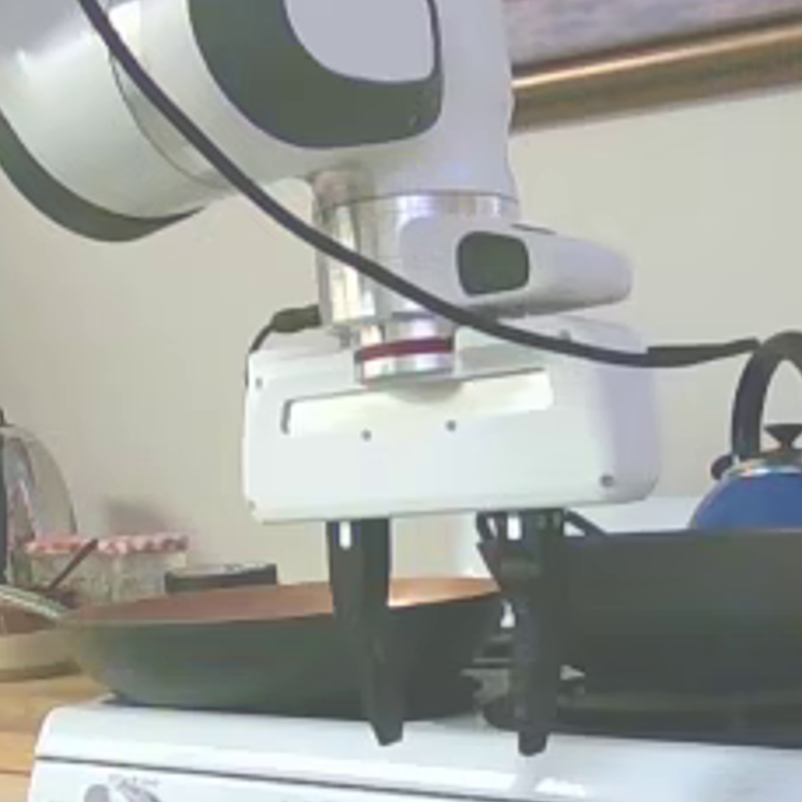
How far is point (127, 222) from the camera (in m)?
0.561
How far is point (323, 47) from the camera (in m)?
0.472
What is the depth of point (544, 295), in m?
0.516
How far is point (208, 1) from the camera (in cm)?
45.6
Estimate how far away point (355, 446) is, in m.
0.590
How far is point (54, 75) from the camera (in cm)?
51.0
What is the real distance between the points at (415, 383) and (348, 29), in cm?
14.3
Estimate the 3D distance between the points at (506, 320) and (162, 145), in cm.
14.0
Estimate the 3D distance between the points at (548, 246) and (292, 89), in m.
0.107
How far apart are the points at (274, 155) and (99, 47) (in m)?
0.073
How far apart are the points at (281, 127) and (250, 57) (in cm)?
2.6
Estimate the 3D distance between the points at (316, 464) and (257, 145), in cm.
15.6
